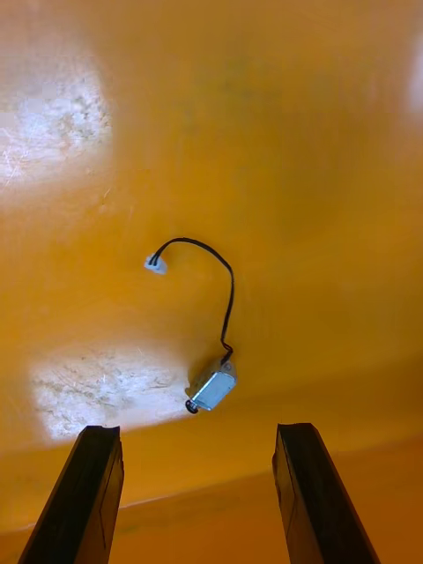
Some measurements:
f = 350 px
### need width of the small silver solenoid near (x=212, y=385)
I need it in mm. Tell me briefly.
It's about 14 mm across.

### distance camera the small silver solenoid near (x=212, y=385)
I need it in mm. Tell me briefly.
Approximately 144 mm.

